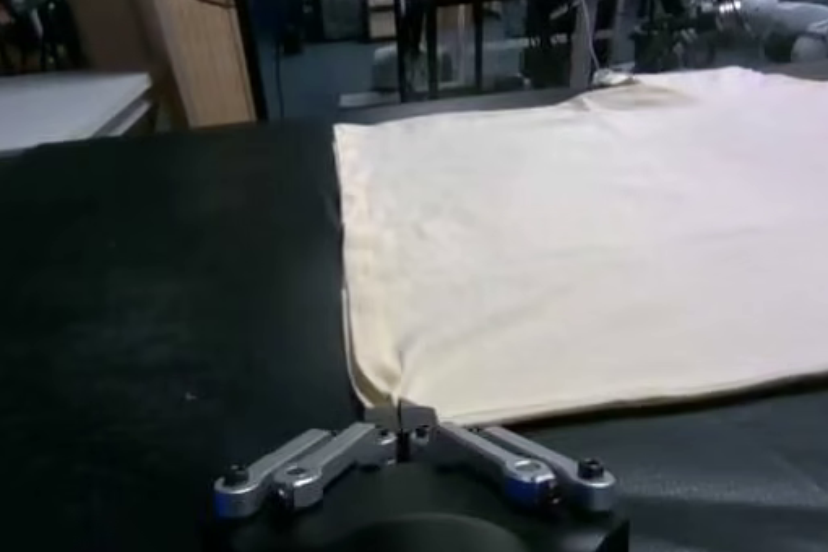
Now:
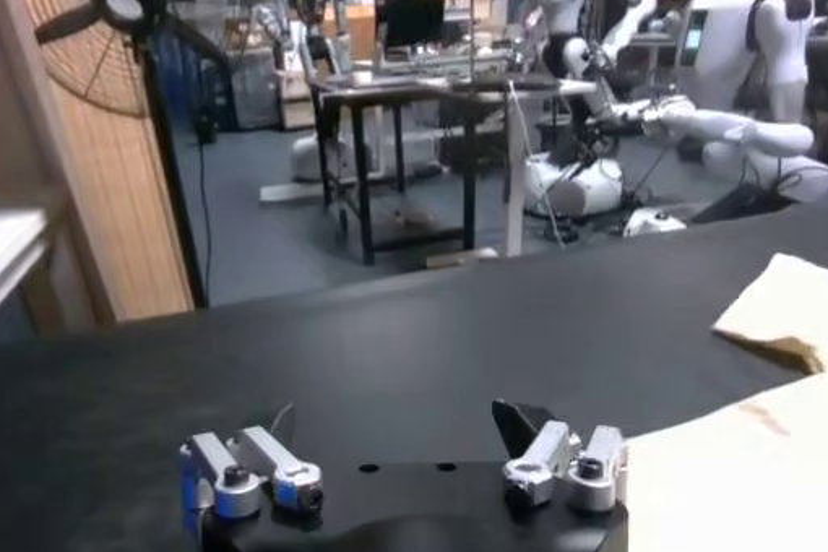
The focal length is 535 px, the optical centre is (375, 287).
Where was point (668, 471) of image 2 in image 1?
[538, 188]
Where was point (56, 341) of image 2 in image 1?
[159, 134]
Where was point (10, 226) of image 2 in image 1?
[122, 83]
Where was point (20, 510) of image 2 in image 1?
[141, 196]
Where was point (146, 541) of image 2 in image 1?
[210, 207]
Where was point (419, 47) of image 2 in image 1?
out of view
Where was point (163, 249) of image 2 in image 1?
hidden
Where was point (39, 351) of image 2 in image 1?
[149, 139]
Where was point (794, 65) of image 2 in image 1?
out of view
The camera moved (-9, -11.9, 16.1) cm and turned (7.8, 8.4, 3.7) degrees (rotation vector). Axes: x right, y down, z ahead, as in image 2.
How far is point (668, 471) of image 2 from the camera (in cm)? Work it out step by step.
Match in image 1: (538, 188)
Lens distortion: small
With the camera's turn undone = (538, 188) rotated by (-7.8, -8.4, -3.7) degrees = (449, 257)
Parallax in x = 449 − 668 = -219 px
Pixels from centre = 449 − 375 = 74 px
Depth = (focal length × move right − pixels from centre × move ahead) / parallax = (535 × (-9) − 74 × 16.1) / (-219) = (-4815 − 1191.4) / (-219) = -6006.4 / (-219) = 27.4 cm
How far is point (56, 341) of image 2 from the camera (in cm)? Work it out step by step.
Match in image 1: (159, 134)
Lens distortion: small
With the camera's turn undone = (159, 134) rotated by (-7.8, -8.4, -3.7) degrees = (61, 219)
Parallax in y = 219 − 341 = -122 px
Pixels from centre = 219 − 287 = -68 px
Depth = (focal length × move down − pixels from centre × move ahead) / parallax = (535 × (-11.9) − (-68) × 16.1) / (-122) = (-6366.5 − (-1094.8)) / (-122) = -5271.7 / (-122) = 43.2 cm
